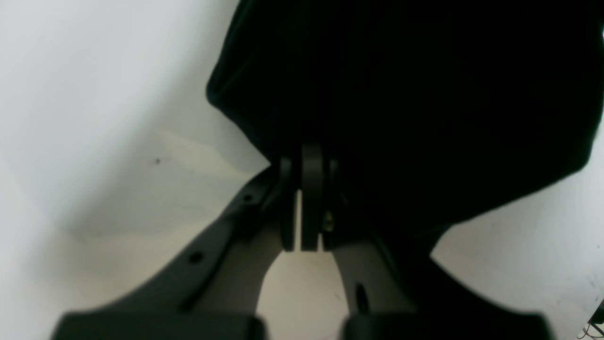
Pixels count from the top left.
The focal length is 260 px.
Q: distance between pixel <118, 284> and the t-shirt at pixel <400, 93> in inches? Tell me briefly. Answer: Somewhere around 6.9 inches.
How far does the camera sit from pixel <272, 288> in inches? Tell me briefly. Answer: Somewhere near 5.3 inches.
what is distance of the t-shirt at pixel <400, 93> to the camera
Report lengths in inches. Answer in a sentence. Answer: The depth is 4.7 inches.
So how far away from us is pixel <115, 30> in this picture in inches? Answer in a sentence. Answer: I'd say 4.8 inches.
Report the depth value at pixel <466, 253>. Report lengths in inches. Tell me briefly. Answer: 5.2 inches from the camera.
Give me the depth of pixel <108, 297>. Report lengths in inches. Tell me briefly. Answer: About 5.4 inches from the camera.
